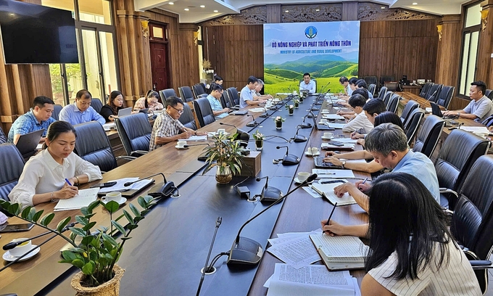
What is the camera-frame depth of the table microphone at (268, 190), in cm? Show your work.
Edges: (267, 176), (272, 202)
Real size across the line of sight ≈ 14.6 cm
Size in pixels = √((272 − 267)² + (202 − 176)²) = 26 px
Focal length ≈ 380 px
Depth = focal length × real size / size in pixels = 380 × 14.6 / 26 = 213.4 cm
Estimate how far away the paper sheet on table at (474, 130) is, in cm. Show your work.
Edges: (460, 127), (488, 130)
Real size across the line of sight ≈ 29.7 cm
Size in pixels = √((488 − 460)² + (130 − 127)²) = 28 px
Depth = focal length × real size / size in pixels = 380 × 29.7 / 28 = 403.1 cm
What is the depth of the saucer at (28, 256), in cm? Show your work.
Edges: (3, 259), (40, 249)
Real size across the line of sight ≈ 14.6 cm
Size in pixels = √((40 − 3)² + (259 − 249)²) = 38 px
Depth = focal length × real size / size in pixels = 380 × 14.6 / 38 = 146.0 cm
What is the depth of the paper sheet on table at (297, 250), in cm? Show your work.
Edges: (272, 255), (308, 235)
Real size across the line of sight ≈ 15.8 cm
Size in pixels = √((308 − 272)² + (255 − 235)²) = 41 px
Depth = focal length × real size / size in pixels = 380 × 15.8 / 41 = 146.4 cm
